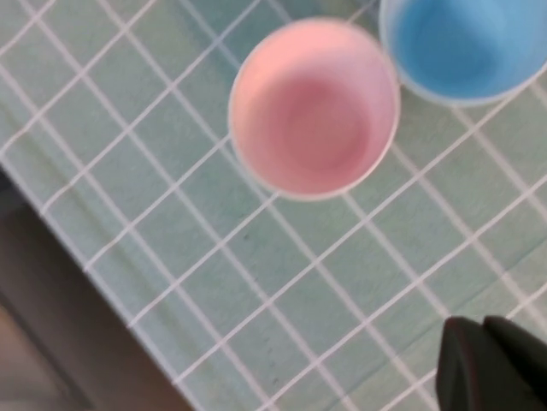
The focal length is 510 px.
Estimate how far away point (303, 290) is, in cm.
33.2
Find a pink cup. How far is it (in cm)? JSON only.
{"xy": [314, 106], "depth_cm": 32.1}
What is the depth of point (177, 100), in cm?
34.1
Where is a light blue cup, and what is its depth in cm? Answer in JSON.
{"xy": [466, 47], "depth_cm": 30.6}
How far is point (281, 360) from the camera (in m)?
0.34
